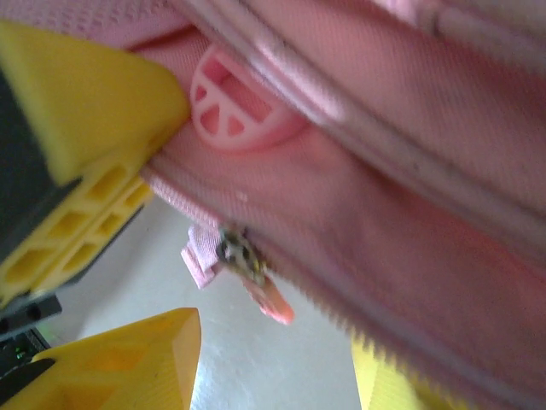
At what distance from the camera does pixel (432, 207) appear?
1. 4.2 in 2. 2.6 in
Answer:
2
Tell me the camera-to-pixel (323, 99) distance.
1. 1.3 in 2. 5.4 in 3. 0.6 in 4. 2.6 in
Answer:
4
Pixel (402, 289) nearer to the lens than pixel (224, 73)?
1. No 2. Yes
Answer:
2
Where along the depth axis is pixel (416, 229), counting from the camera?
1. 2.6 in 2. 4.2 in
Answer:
1
